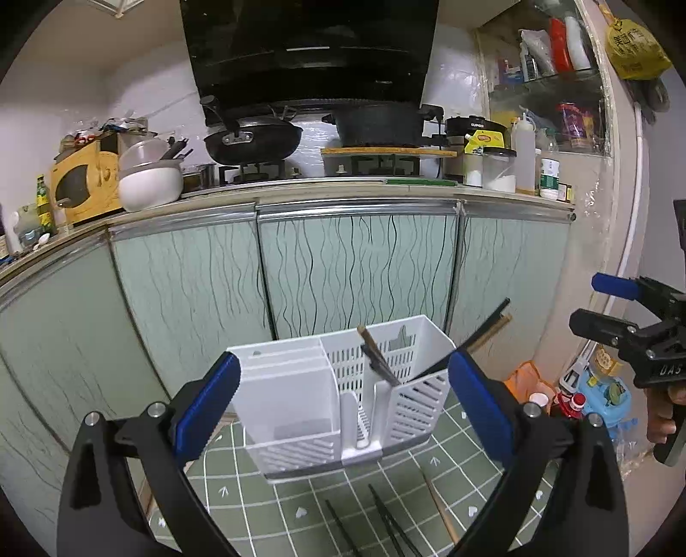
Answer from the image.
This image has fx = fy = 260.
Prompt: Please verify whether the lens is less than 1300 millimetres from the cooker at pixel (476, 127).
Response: Yes

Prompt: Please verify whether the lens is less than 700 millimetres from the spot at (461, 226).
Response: Yes

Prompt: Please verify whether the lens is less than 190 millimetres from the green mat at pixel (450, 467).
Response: No

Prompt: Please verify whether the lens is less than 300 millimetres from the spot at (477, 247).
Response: No

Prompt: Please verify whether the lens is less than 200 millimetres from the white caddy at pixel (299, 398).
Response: No

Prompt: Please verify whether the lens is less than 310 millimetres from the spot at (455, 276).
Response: No

